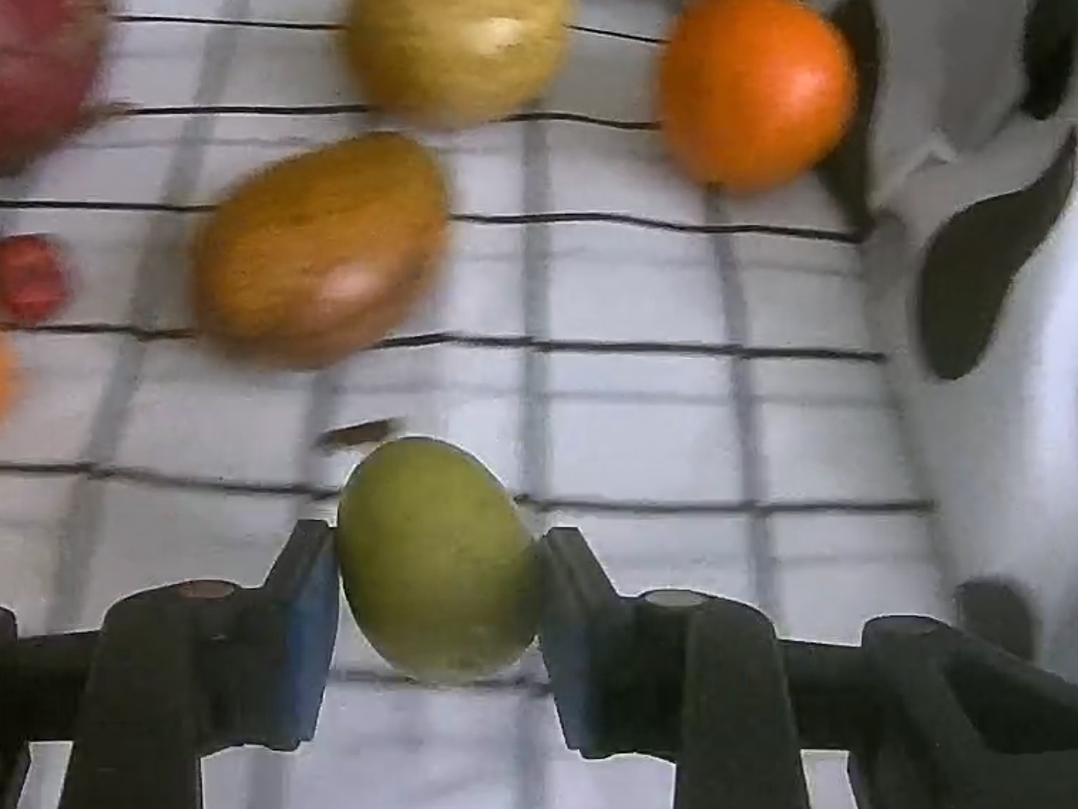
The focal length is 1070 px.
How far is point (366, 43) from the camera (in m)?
0.262
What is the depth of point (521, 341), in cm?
23.9
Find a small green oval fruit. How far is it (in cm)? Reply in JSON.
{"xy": [439, 559], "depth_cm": 12.8}
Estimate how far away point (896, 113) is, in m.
0.261
